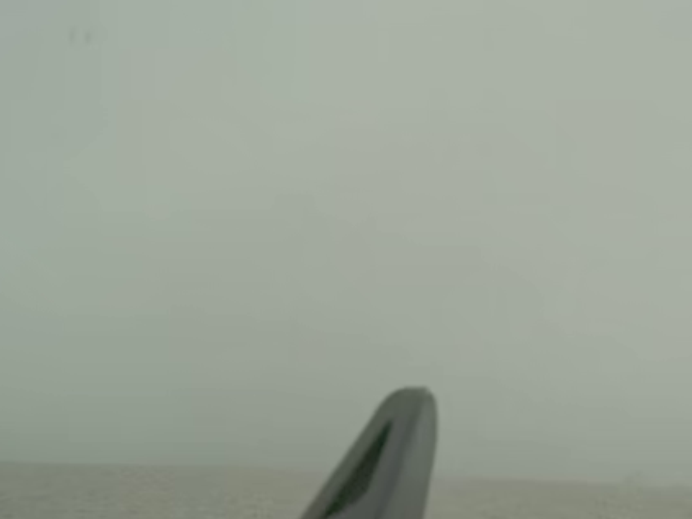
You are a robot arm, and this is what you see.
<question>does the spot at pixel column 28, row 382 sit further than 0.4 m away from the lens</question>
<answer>Yes</answer>
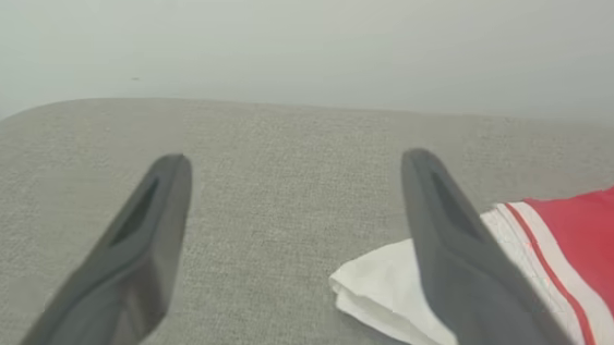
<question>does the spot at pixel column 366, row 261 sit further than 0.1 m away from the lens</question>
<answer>Yes</answer>
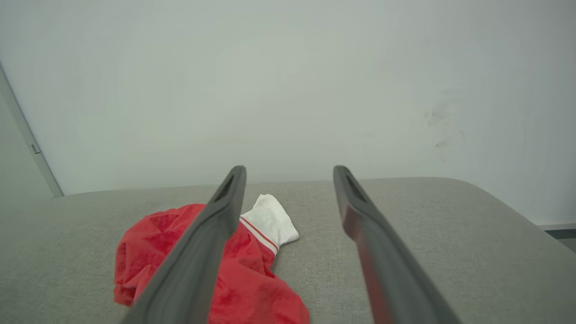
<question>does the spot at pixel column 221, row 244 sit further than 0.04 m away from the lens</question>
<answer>Yes</answer>
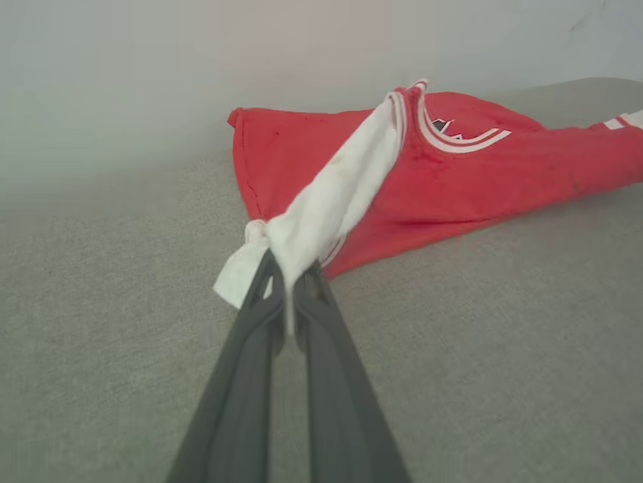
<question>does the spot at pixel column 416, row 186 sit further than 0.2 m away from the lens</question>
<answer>Yes</answer>
